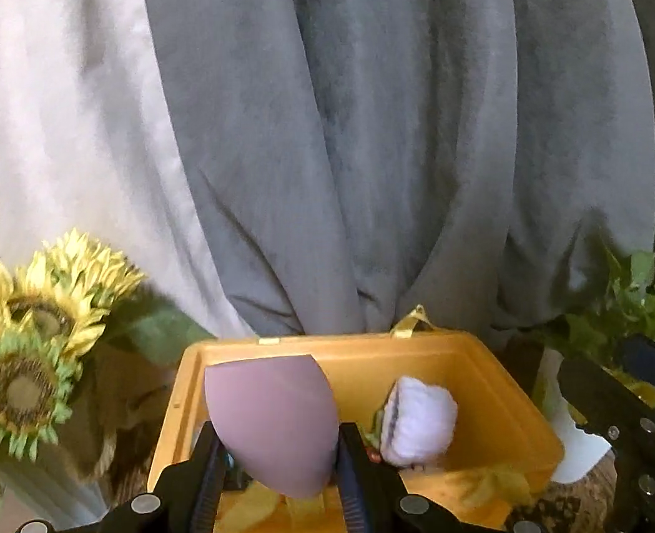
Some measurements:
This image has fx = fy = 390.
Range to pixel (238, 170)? ~33.3 centimetres
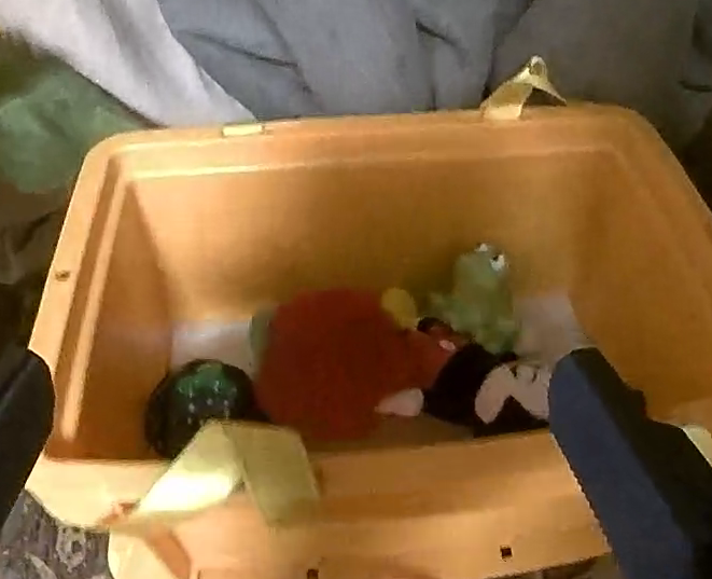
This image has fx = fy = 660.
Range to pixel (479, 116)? ~32.3 centimetres
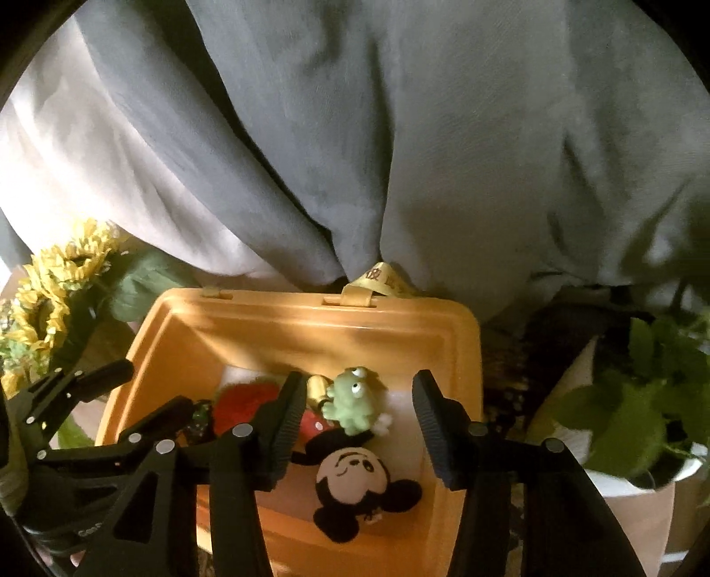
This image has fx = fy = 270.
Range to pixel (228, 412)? ~20.8 centimetres
